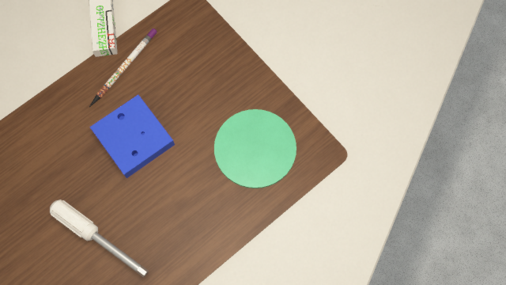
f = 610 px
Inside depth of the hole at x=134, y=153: 10 mm
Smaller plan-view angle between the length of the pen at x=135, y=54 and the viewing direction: 35°
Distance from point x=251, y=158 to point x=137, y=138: 129 mm
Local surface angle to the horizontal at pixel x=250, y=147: 0°
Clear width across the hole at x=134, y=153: 7 mm
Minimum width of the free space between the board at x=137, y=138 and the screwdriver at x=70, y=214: 59 mm
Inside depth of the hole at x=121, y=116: 8 mm
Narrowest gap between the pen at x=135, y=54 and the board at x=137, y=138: 26 mm
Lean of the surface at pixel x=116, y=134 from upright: 90°
